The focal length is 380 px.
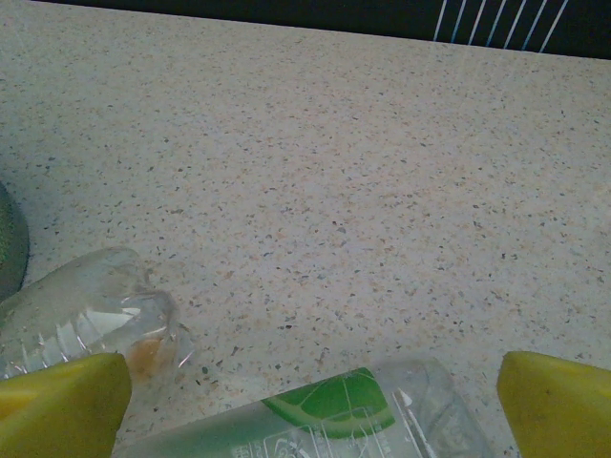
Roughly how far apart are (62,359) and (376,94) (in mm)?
292

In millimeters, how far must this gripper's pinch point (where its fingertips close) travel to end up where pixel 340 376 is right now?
31

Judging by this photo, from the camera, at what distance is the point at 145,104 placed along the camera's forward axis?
30.3 cm

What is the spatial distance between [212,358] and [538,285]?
175 mm

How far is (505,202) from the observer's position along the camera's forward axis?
0.794 feet

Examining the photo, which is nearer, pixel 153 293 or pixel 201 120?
pixel 153 293

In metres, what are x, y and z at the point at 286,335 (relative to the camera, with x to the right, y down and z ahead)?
(-0.010, 0.050, 0.181)

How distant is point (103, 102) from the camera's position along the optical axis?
303mm

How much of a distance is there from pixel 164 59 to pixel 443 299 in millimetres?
326

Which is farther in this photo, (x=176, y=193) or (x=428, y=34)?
(x=428, y=34)

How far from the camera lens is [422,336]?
7.17 inches

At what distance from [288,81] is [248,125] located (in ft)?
0.24

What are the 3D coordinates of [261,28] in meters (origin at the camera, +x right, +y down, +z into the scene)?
(-0.050, -0.222, 0.402)

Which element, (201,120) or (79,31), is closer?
(201,120)

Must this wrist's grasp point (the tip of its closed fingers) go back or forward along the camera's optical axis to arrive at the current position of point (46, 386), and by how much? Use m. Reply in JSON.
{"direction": "back", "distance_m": 0.021}

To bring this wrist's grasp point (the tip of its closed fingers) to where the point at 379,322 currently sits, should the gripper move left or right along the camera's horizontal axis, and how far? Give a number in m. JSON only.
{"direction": "right", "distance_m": 0.035}

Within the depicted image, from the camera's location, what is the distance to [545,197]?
24.6 centimetres

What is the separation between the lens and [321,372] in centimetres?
17.0

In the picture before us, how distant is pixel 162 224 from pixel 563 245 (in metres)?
0.24

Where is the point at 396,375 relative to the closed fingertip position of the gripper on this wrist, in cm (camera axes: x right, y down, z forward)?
(2.7, 1.0, 2.3)

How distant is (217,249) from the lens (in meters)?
0.21

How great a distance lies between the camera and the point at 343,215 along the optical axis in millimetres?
231

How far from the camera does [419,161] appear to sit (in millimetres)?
266

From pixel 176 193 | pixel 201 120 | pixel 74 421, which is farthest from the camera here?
pixel 201 120

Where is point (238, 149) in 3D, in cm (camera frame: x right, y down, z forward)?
(-4.9, -6.0, 26.9)

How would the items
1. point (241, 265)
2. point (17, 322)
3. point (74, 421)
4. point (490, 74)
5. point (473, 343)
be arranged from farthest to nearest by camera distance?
point (490, 74)
point (241, 265)
point (473, 343)
point (17, 322)
point (74, 421)
